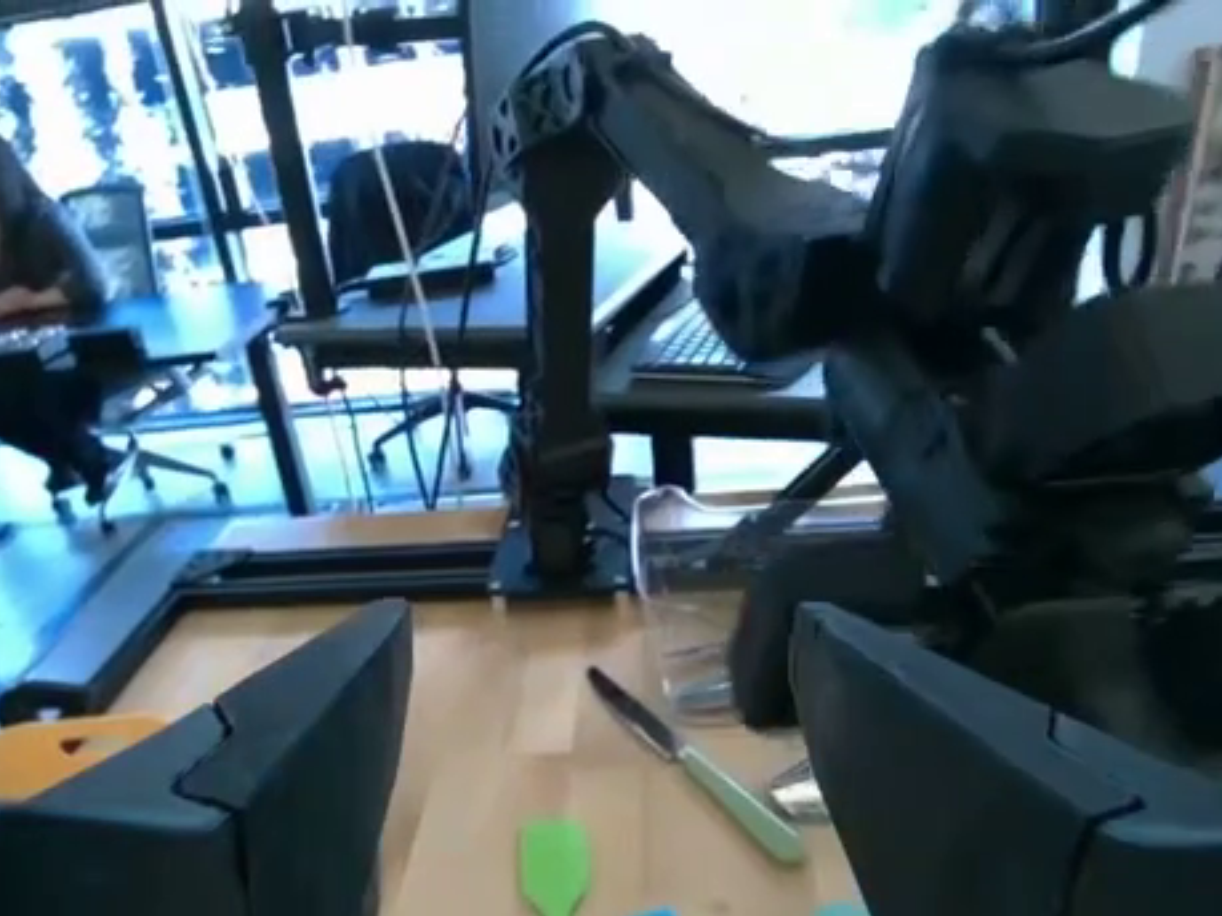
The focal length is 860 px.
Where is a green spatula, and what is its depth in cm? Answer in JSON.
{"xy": [555, 840], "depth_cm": 51.8}
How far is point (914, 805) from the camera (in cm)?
7.9
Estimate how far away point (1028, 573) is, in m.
0.23
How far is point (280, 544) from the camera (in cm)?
89.2
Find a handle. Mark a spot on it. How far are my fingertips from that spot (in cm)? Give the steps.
Where the fingertips would meet: at (599, 638), depth ≈ 11.0 cm
Handle: at (773, 834), depth ≈ 49.6 cm
Forward = object depth − fingertip depth = 49.6 − 11.0 = 38.6 cm
Right of the fingertips ≈ 13.7 cm
Down from the fingertips ≈ 18.2 cm
Straight-line distance = √(forward² + right² + down²) = √(38.6² + 13.7² + 18.2²) = 44.8 cm
